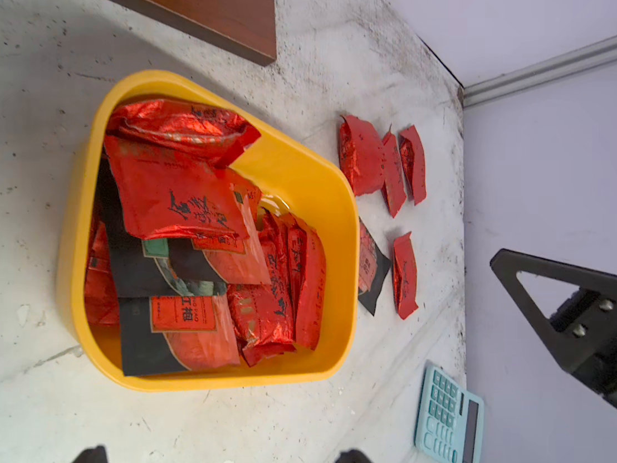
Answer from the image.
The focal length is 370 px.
Any idea how far the surface at (472, 32) is from the storage box at (77, 230)? Round it.
=> approximately 71 centimetres
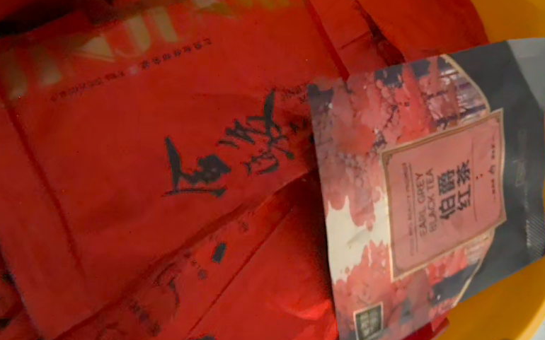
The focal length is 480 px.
Any idea how far the surface at (243, 201) is from the surface at (308, 187)? Round it.
=> approximately 3 centimetres
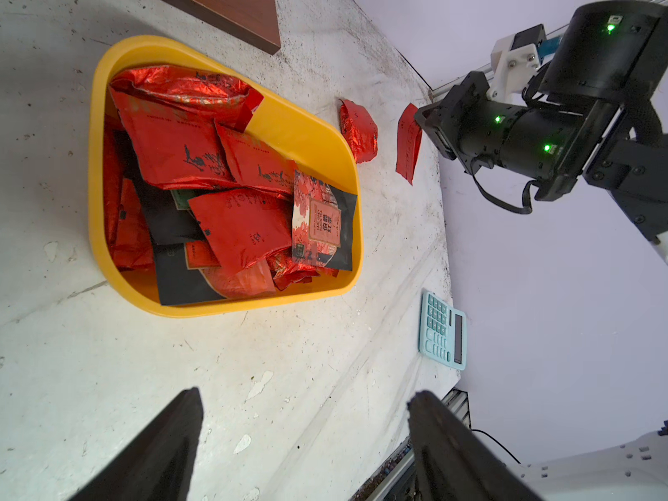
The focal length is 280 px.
Any idea how far the yellow storage box at (98, 173) is from the surface at (107, 330)? Round it.
=> approximately 11 centimetres
